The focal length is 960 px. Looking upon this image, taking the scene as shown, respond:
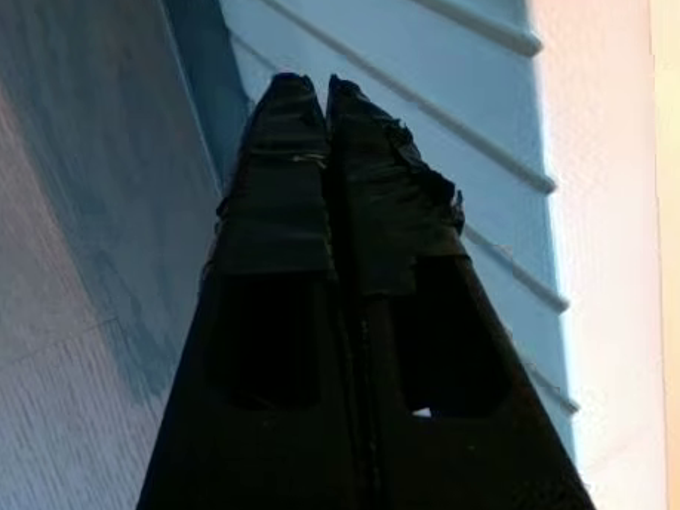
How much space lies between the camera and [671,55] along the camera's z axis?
0.972 feet

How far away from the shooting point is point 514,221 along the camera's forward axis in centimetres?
13.9

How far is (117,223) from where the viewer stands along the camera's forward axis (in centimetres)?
57.4

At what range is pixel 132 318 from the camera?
610 millimetres

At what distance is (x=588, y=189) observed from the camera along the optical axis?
128 millimetres

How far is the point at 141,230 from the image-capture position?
584 millimetres
